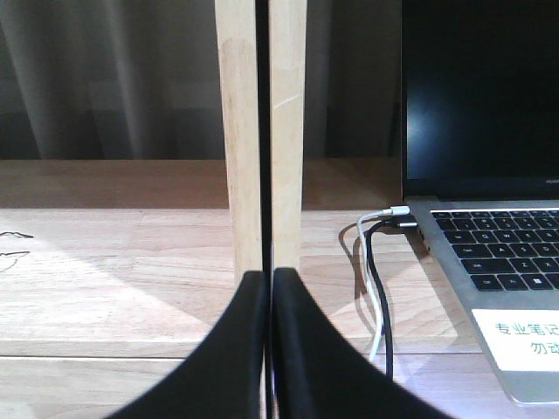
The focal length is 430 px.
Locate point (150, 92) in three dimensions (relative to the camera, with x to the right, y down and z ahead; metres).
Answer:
(-0.172, -0.143, 0.625)

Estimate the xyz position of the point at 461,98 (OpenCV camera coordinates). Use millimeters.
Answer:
(192, -93, 434)

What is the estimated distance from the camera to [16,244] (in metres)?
0.399

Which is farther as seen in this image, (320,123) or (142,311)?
(320,123)

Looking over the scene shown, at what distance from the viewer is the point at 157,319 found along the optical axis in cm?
31.7

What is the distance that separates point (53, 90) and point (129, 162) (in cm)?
17.6

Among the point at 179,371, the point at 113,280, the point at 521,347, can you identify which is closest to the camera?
the point at 179,371

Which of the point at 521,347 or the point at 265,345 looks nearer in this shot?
the point at 265,345

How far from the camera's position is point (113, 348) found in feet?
1.001

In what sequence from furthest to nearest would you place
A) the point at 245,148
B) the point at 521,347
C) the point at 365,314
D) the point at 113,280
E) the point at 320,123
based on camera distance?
the point at 320,123 → the point at 113,280 → the point at 365,314 → the point at 521,347 → the point at 245,148

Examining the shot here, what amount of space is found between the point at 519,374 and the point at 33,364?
0.325 meters

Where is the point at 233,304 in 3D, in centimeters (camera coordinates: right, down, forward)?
(-0.8, 2.5, 9.5)

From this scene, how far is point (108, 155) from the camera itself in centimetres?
67.1

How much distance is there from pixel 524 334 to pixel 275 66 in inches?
9.71

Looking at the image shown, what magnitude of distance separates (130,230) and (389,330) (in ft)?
0.831

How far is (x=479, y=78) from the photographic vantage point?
0.432 metres

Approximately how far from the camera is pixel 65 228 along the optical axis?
42.2 cm

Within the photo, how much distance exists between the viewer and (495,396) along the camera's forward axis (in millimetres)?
323

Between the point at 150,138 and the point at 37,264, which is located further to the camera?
the point at 150,138

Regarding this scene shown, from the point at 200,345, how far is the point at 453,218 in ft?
1.235

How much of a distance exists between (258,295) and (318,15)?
0.527 m

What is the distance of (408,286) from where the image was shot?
0.346 m

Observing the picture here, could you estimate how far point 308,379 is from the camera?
68 mm
